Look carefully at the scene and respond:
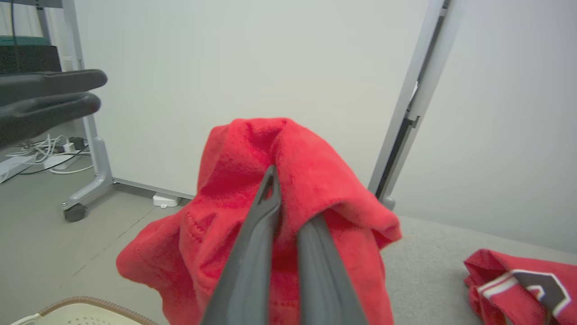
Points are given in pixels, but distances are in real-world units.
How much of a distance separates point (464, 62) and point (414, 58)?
0.372 ft

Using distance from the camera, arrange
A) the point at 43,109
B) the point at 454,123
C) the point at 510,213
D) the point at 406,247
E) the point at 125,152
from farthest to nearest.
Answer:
1. the point at 125,152
2. the point at 510,213
3. the point at 454,123
4. the point at 406,247
5. the point at 43,109

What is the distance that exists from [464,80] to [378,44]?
22.7 centimetres

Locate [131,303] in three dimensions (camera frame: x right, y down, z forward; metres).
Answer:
(-0.388, 0.356, 0.534)

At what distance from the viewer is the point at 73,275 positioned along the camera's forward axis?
0.57 metres

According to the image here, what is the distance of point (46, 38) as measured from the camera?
4.813ft

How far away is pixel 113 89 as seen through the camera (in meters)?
0.70

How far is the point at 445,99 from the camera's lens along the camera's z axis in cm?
54.7

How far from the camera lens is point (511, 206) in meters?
0.63

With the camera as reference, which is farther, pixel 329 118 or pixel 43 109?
pixel 329 118

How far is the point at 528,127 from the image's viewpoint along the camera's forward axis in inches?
20.93

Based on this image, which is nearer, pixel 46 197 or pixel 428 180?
pixel 428 180

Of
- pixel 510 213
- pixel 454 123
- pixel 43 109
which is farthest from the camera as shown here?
pixel 510 213

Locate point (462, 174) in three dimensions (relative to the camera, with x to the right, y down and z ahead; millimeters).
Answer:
(506, 38, 619)

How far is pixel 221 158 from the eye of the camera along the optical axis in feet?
0.32

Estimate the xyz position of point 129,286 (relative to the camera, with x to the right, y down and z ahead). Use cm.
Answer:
(-41.9, 33.2, 56.9)

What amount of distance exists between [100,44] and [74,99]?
78.1 centimetres

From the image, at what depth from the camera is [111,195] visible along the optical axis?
34.50 inches

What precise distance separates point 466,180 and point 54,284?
3.818ft

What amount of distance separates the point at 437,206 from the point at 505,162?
8.43 inches

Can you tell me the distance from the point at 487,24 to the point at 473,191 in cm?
44.2

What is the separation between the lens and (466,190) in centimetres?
63.6

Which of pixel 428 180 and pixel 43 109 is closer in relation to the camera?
pixel 43 109
